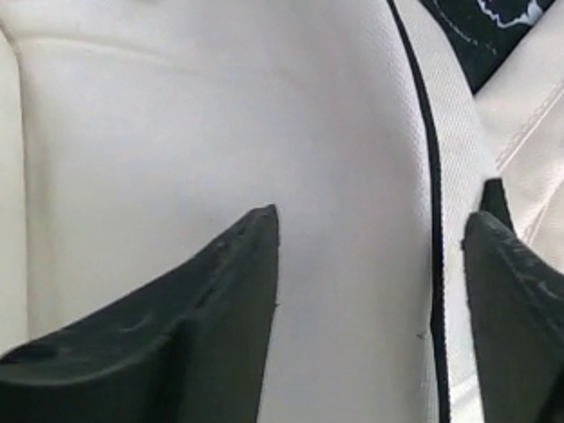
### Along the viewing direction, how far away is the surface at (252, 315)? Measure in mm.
125 millimetres

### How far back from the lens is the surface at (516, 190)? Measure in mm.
264 millimetres

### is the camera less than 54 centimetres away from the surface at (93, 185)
yes

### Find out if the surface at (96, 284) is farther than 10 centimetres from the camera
yes

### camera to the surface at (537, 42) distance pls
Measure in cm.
27.1 centimetres

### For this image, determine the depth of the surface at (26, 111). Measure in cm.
24.4 centimetres

